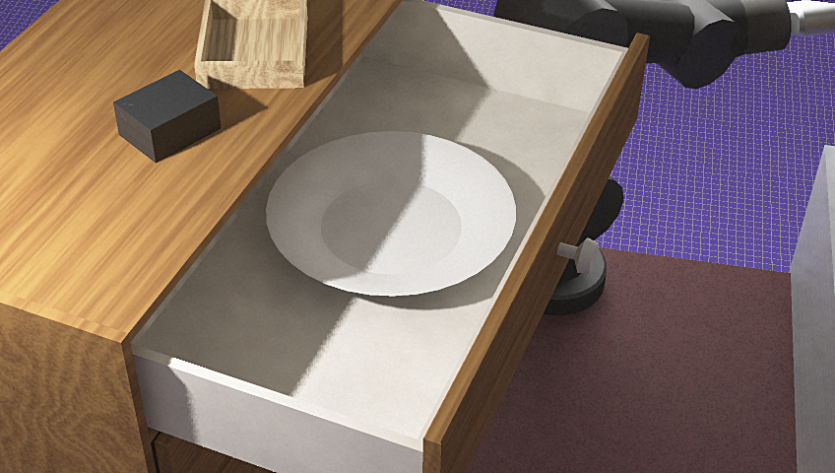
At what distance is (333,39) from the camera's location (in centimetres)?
109.7

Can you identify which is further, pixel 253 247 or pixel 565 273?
pixel 565 273

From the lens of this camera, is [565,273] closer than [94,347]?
No

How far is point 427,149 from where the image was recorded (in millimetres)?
1121

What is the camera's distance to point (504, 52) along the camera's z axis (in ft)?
3.896

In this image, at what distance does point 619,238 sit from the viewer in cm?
291.2

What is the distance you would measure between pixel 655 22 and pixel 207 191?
2.339 ft

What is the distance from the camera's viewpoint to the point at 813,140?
3186 millimetres

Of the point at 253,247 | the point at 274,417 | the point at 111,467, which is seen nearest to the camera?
the point at 274,417

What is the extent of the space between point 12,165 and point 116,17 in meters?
0.207

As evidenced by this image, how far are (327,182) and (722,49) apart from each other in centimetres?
71.1

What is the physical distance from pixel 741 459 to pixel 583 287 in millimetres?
284

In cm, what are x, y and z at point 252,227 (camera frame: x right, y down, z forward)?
(-13.6, -0.8, 107.1)

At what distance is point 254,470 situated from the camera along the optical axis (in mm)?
1095

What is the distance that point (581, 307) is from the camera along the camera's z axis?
1591 mm

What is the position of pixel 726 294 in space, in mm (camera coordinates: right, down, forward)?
(387, 72, 1626)

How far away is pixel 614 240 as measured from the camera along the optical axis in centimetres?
290.7
